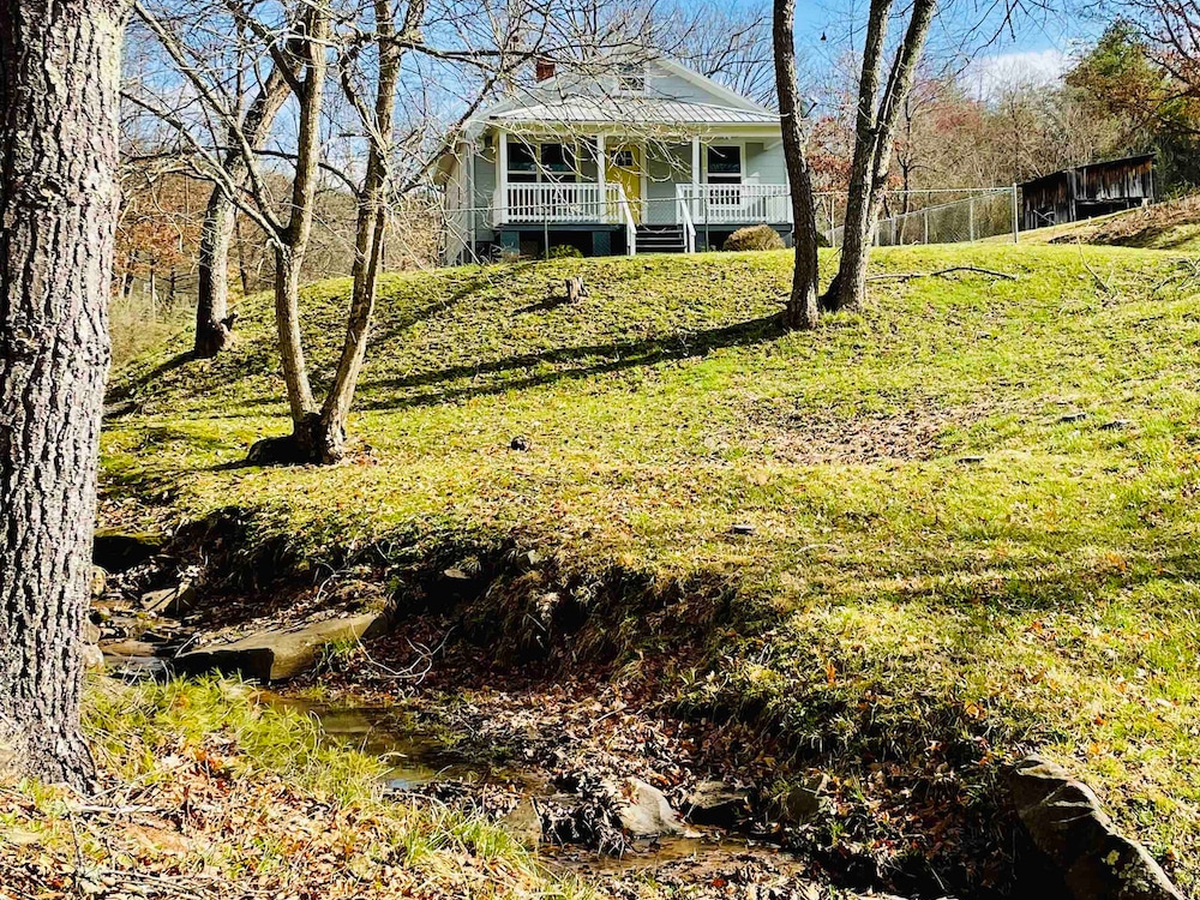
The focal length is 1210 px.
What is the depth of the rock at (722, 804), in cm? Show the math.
Edge pixels: (686, 809), (750, 809)
True span ≈ 32.8 cm
Span in the image = 750 - 686 = 64 px
Depth = focal length · true span / span in the image = 1210 · 32.8 / 64 = 620.1 cm
